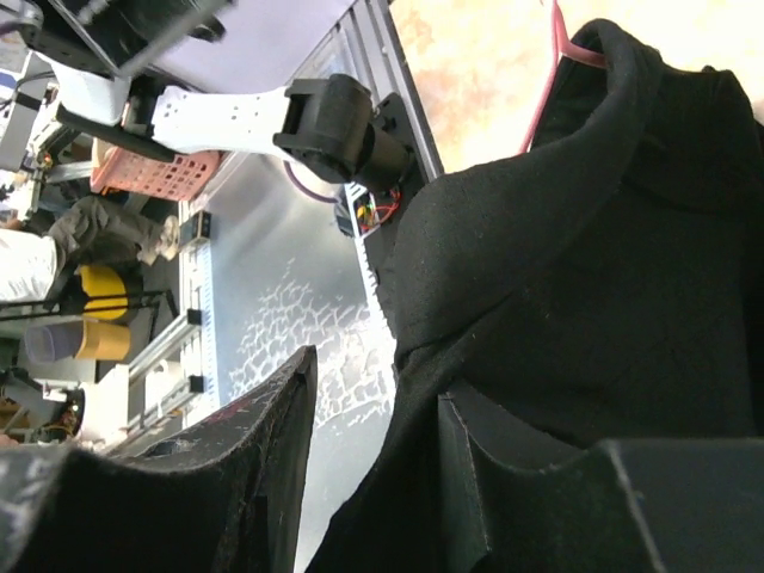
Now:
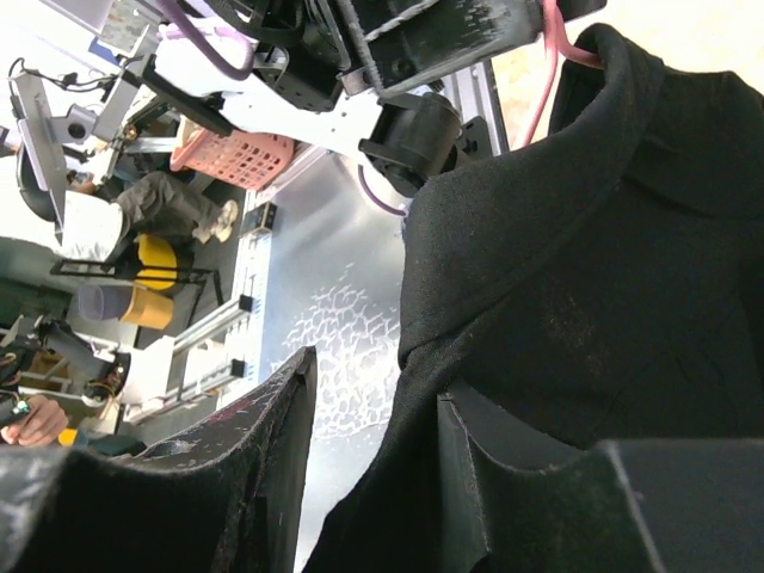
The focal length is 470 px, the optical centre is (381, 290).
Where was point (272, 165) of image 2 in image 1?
[199, 172]
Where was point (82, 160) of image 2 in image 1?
[4, 197]
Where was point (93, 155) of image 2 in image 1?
[13, 190]
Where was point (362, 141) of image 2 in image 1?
[275, 135]
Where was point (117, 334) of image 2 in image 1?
[76, 373]
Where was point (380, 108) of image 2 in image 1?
[288, 99]
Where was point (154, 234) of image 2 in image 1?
[96, 263]
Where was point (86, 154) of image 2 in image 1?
[5, 190]
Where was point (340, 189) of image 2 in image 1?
[271, 186]
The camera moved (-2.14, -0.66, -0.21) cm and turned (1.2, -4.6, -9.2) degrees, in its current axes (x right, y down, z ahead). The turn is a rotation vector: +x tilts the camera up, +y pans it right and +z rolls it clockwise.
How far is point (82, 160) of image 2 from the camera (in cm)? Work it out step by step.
Match in image 1: (4, 197)
Lens distortion: small
With the camera's turn undone = (4, 197) rotated by (-1.2, 4.6, 9.2) degrees = (81, 160)
Disparity in x = 81 − 82 = -1 px, too small to triangulate
Depth by eye ≈ 253.6 cm
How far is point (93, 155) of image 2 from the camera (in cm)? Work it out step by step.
Match in image 1: (13, 190)
Lens distortion: small
With the camera's turn undone = (13, 190) rotated by (-1.2, 4.6, 9.2) degrees = (90, 154)
Disparity in x = 90 − 93 = -3 px, too small to triangulate
Depth by eye ≈ 253.5 cm
